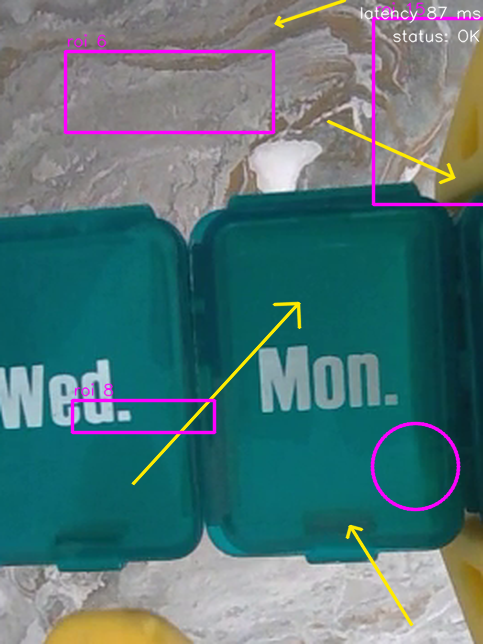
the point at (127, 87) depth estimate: 21.6 centimeters
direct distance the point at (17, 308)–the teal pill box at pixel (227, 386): 2.5 centimeters
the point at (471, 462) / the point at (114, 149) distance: 17.4 centimeters
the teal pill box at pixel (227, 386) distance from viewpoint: 7.7 centimeters
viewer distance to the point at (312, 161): 21.4 centimeters
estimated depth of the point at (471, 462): 7.8 centimeters
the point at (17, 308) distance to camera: 7.7 centimeters
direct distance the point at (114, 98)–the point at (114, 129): 0.9 centimeters
